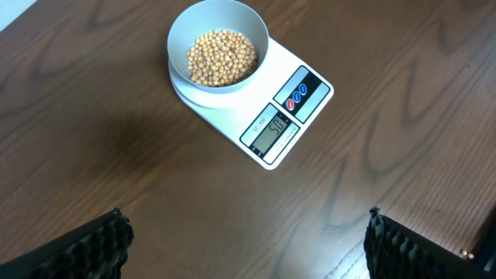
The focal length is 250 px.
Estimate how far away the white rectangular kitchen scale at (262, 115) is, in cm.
36.3
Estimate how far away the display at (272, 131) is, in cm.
34.5
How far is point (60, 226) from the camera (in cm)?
32.9
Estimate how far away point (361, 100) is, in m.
0.371
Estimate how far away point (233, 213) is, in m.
0.334
